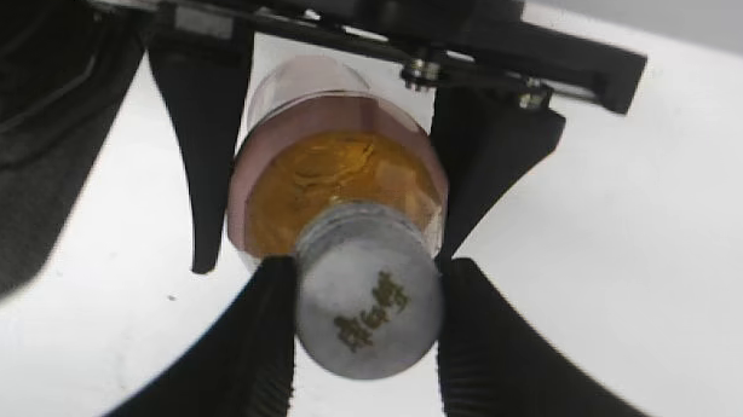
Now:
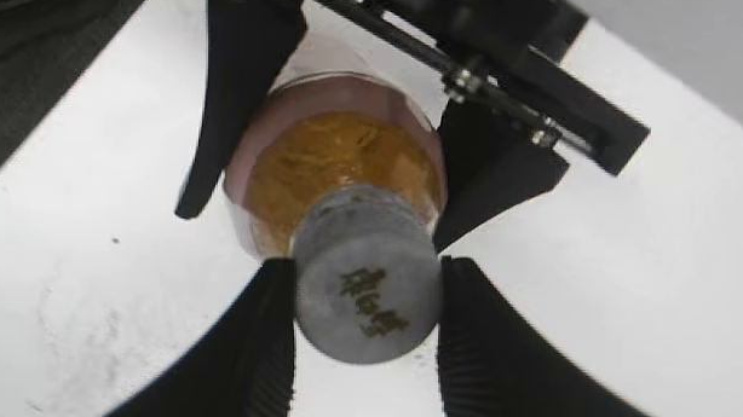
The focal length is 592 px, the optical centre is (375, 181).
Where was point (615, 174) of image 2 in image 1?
[624, 113]
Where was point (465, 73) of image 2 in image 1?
[418, 62]
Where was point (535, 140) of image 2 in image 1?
[523, 105]
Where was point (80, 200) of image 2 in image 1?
[131, 266]
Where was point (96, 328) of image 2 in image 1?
hidden
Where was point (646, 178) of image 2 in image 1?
[690, 103]
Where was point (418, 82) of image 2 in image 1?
hidden
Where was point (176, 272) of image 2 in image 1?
hidden
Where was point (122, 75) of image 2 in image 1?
[138, 141]
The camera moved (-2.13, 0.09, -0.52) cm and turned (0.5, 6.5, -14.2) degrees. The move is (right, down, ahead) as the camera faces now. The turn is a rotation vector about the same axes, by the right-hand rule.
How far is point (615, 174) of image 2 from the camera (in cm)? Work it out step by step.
In image 1: (624, 113)
Lens distortion: small
With the camera's turn undone = (624, 113) rotated by (-0.5, -6.5, 14.2) degrees = (557, 173)
Parallax in x = 557 - 615 = -58 px
Pixels from centre = 557 - 375 = 182 px
Depth = (focal length * move right - pixels from centre * move ahead) / parallax = (592 * (-2.13) - 182 * (-0.52)) / (-58) = (-1260.96 - (-94.64)) / (-58) = -1166.32 / (-58) = 20.1 cm
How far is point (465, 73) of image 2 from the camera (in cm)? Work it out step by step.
In image 1: (418, 62)
Lens distortion: small
With the camera's turn undone = (418, 62) rotated by (-0.5, -6.5, 14.2) degrees = (378, 74)
Parallax in x = 378 - 465 = -87 px
Pixels from centre = 378 - 375 = 3 px
Depth = (focal length * move right - pixels from centre * move ahead) / parallax = (592 * (-2.13) - 3 * (-0.52)) / (-87) = (-1260.96 - (-1.56)) / (-87) = -1259.4 / (-87) = 14.5 cm
